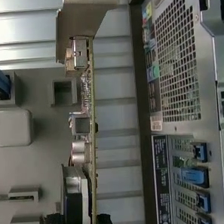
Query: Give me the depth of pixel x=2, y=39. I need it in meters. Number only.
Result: 0.365
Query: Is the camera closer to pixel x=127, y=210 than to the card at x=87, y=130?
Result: No.
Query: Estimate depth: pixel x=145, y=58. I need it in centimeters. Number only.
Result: 37.8
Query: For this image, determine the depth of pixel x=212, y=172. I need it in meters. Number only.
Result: 0.239
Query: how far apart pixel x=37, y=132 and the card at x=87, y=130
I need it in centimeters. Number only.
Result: 22.1
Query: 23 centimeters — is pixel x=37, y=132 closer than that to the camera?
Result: No.
